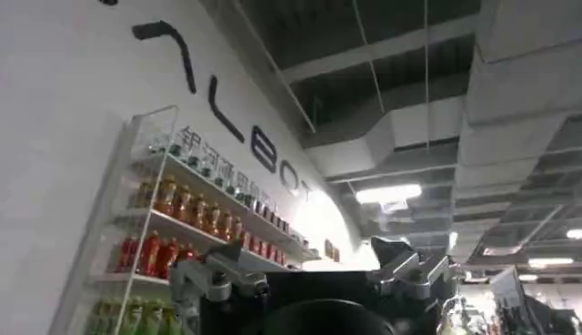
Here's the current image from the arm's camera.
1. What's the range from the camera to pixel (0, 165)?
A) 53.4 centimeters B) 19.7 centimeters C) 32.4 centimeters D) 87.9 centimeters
A
